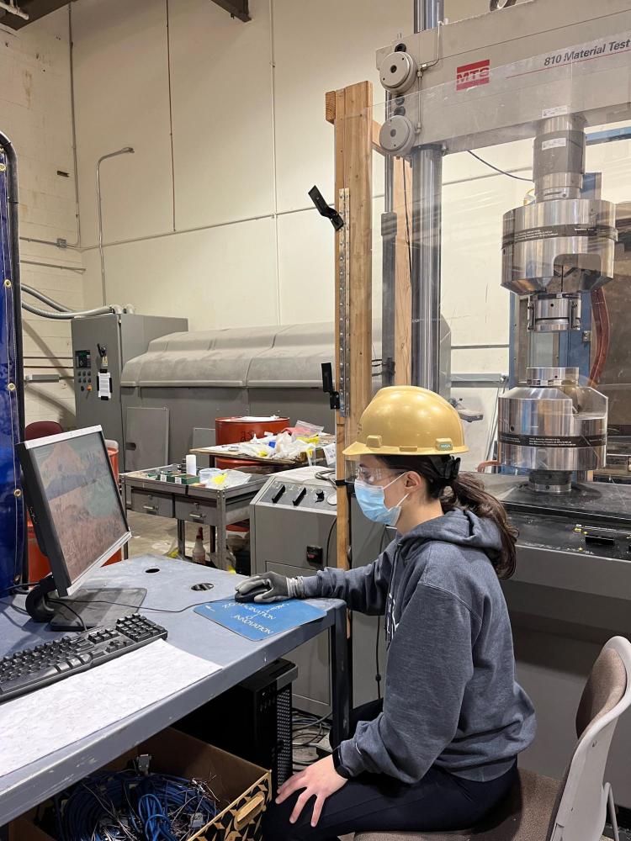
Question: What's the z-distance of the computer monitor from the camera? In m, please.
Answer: Approx. 1.87 metres.

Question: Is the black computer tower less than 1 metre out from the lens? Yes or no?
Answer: No.

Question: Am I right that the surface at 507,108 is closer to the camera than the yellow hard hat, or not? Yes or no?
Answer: No.

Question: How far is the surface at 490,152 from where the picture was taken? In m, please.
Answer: Approx. 2.36 metres.

